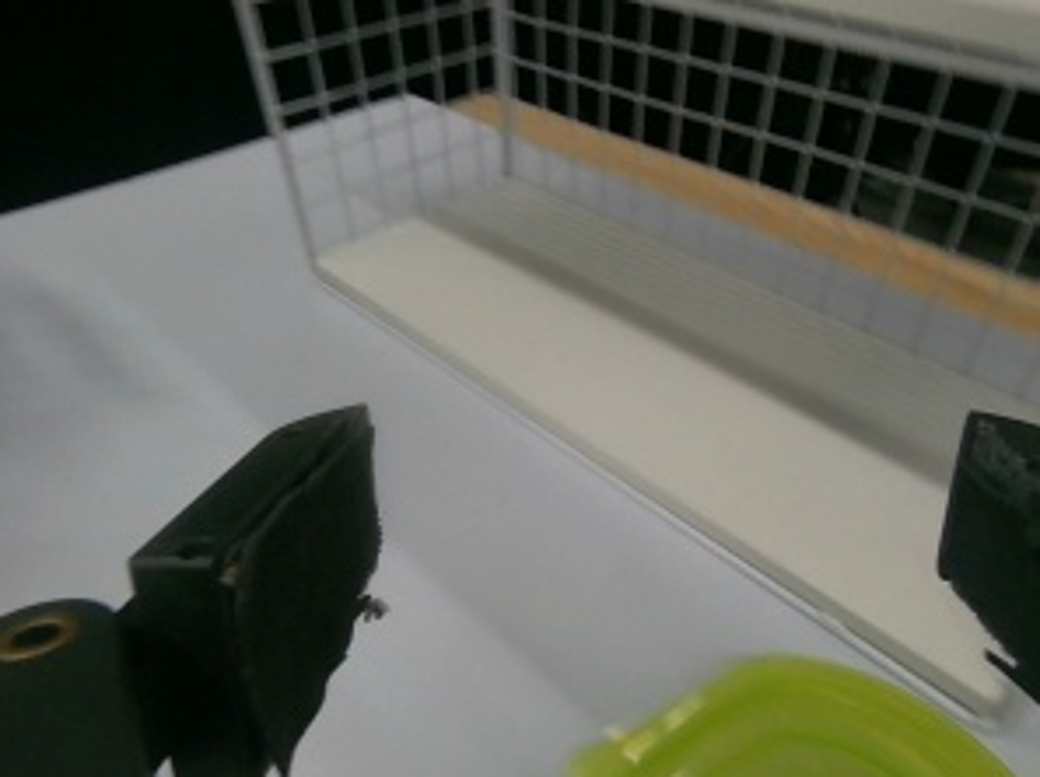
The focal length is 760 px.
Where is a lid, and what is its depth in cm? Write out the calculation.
Pixel: (807, 750)
Endpoints: (590, 747), (985, 747)
Size in pixels = 985 − 590 = 395 px
Real size ≈ 12.1 cm
Distance from the camera = focal length × real size / size in pixels = 760 × 12.1 / 395 = 23.3 cm
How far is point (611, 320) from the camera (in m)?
0.390
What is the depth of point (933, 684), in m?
0.251
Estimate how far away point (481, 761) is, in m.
0.236
